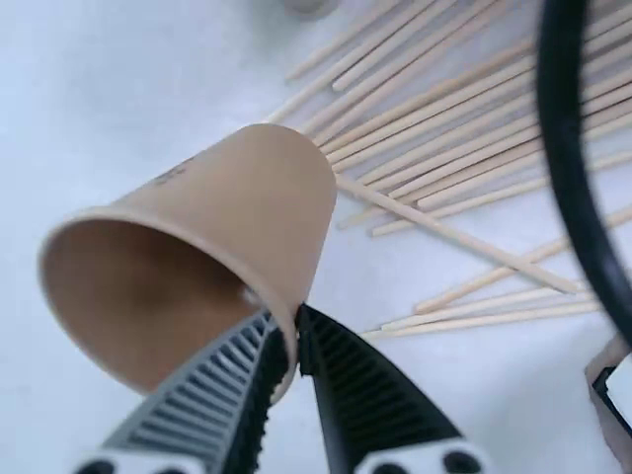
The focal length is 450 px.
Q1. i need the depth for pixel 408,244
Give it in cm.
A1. 23.6 centimetres.

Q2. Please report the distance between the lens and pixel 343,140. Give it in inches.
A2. 8.6 inches.

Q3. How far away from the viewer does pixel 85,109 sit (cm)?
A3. 24.1 centimetres.

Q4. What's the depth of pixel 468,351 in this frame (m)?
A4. 0.256 metres.

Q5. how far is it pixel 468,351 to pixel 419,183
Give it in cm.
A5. 10.6 centimetres.

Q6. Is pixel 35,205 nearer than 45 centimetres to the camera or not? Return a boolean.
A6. True

